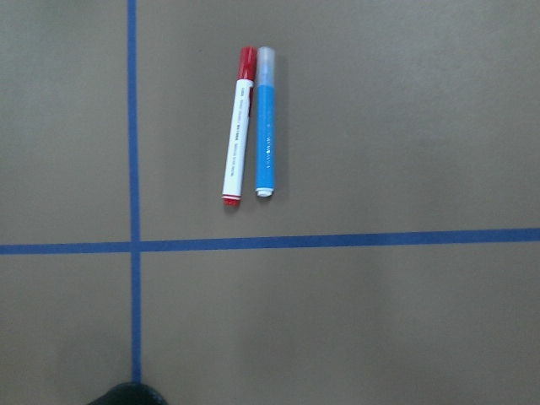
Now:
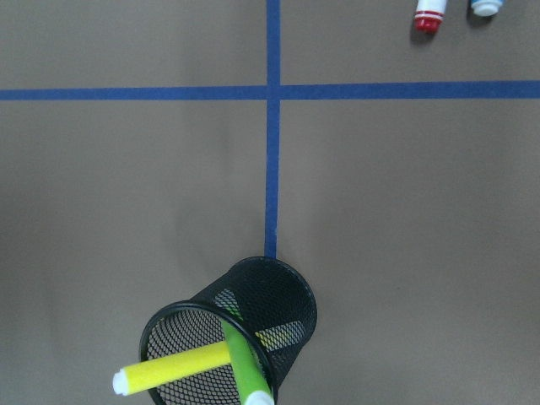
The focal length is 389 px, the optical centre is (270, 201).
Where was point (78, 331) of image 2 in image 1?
out of view
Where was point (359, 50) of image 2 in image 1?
[193, 216]
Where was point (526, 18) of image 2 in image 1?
[290, 197]
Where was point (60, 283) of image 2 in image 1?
out of view
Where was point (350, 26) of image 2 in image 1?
[186, 201]
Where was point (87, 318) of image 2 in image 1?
out of view
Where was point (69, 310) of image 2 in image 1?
out of view
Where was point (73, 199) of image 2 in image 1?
out of view
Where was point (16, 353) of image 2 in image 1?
out of view
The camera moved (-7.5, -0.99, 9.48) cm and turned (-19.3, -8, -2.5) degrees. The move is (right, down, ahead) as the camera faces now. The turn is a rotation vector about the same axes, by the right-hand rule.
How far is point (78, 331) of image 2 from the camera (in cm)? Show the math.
In image 1: out of view, so can't triangulate
Depth by eye ≈ 39.9 cm
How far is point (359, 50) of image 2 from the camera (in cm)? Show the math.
In image 1: (193, 216)
Lens distortion: small
With the camera's turn undone = (193, 216) rotated by (19.3, 8, 2.5) degrees = (249, 80)
Shift in x = 249 − 359 = -110 px
Pixels from centre = 249 − 270 = -21 px
Depth = (focal length × move right − pixels from centre × move ahead) / shift = (389 × (-7.5) − (-21) × 9.48) / (-110) = (-2917.5 − (-199.08)) / (-110) = -2718.42 / (-110) = 24.7 cm
